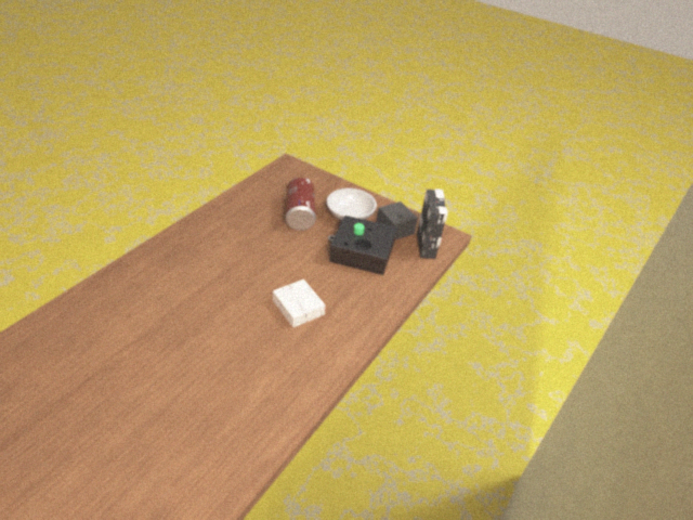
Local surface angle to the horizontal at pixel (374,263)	90°
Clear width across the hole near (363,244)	4 cm
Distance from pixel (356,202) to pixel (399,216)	13 cm
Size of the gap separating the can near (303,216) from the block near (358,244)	6 cm
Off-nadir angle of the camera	49°
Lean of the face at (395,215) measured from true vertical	89°
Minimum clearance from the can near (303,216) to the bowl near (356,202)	3 cm
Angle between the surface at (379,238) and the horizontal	0°
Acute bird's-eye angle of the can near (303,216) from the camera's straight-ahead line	8°
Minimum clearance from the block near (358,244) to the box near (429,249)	5 cm
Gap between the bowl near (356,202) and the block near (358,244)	1 cm
